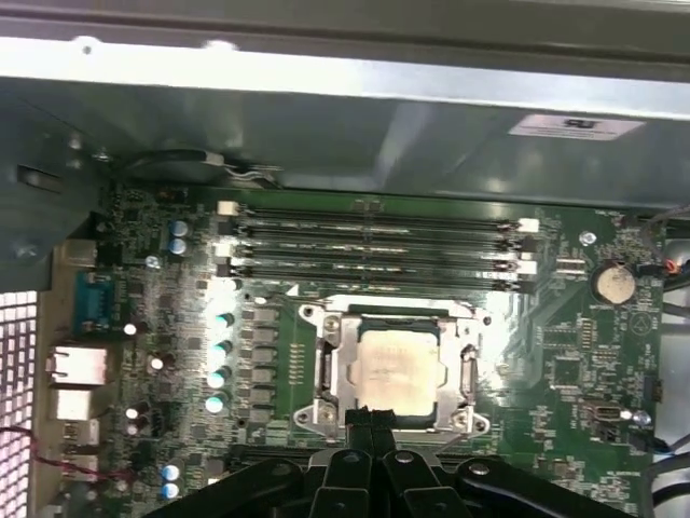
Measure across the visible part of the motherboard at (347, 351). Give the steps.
Real size ≈ 30.4 cm
Opposite edges: (56, 351), (658, 351)
Size in the image = 658 - 56 = 602 px
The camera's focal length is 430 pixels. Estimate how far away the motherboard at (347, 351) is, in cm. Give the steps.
Distance from the camera = focal length × real size / size in the image = 430 × 30.4 / 602 = 21.7 cm
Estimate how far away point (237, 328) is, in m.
0.224
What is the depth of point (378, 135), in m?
0.137
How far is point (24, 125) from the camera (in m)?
0.130
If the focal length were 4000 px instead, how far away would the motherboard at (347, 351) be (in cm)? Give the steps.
Distance from the camera = focal length × real size / size in the image = 4000 × 30.4 / 602 = 202.0 cm
